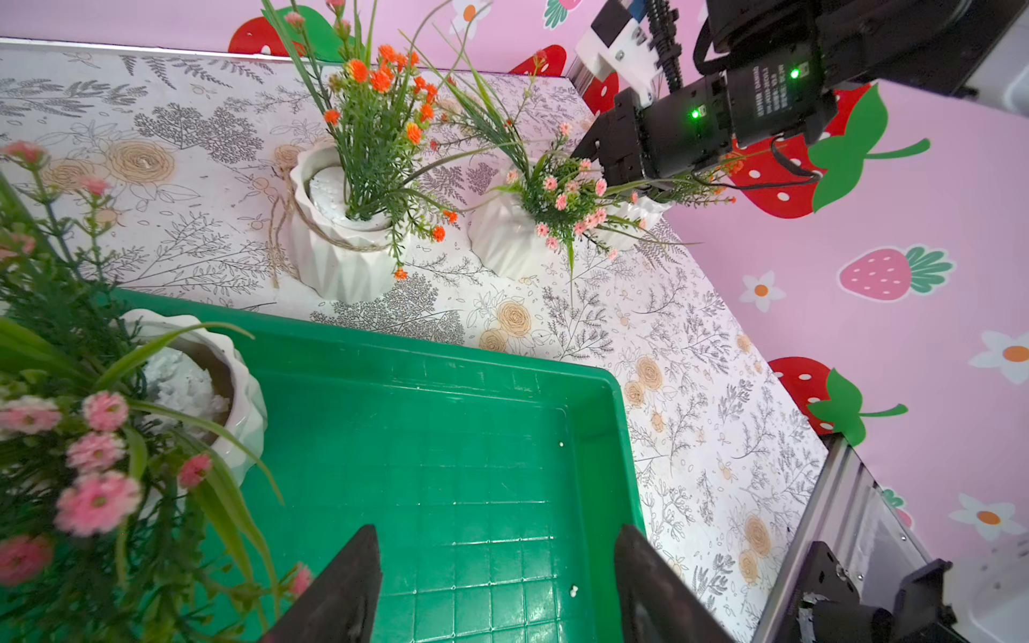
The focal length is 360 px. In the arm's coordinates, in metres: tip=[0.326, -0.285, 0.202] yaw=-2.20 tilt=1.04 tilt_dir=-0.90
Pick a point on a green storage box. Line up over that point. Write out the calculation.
Green storage box: pixel (469, 449)
Where the gripper would land: (391, 546)
Error right in the picture ≈ 0.052 m
Error up in the picture ≈ 0.064 m
Picture right, in the arm's axes = (cos(yaw), sin(yaw)) = (cos(-2.20), sin(-2.20)) = (-0.589, -0.808)
Picture up, in the arm's axes = (-sin(yaw), cos(yaw)) = (0.808, -0.589)
Move = error right × picture right + error up × picture up = 0.052 × (-0.589, -0.808) + 0.064 × (0.808, -0.589) = (0.021, -0.080) m
New position = tip + move = (0.326, -0.285) + (0.021, -0.080) = (0.347, -0.365) m
Distance to move = √(0.021² + (-0.080)²) = 0.083 m
Lined up already (within 0.02 m)? 0.083 ≥ 0.02, so no
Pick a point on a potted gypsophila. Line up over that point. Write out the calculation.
Potted gypsophila: pixel (116, 487)
Where the gripper would land: (391, 546)
Error right in the picture ≈ -0.110 m
Error up in the picture ≈ 0.015 m
Picture right, in the arm's axes = (cos(yaw), sin(yaw)) = (cos(-2.20), sin(-2.20)) = (-0.589, -0.808)
Picture up, in the arm's axes = (-sin(yaw), cos(yaw)) = (0.808, -0.589)
Move = error right × picture right + error up × picture up = -0.110 × (-0.589, -0.808) + 0.015 × (0.808, -0.589) = (0.077, 0.080) m
New position = tip + move = (0.326, -0.285) + (0.077, 0.080) = (0.403, -0.205) m
Distance to move = √(0.077² + 0.080²) = 0.111 m
Lined up already (within 0.02 m)? 0.111 ≥ 0.02, so no
